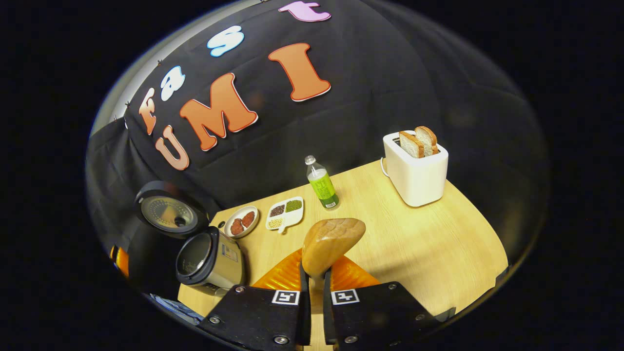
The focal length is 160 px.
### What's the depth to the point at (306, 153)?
approximately 66.7 cm

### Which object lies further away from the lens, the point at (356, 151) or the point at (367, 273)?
the point at (356, 151)

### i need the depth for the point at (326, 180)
approximately 44.8 cm

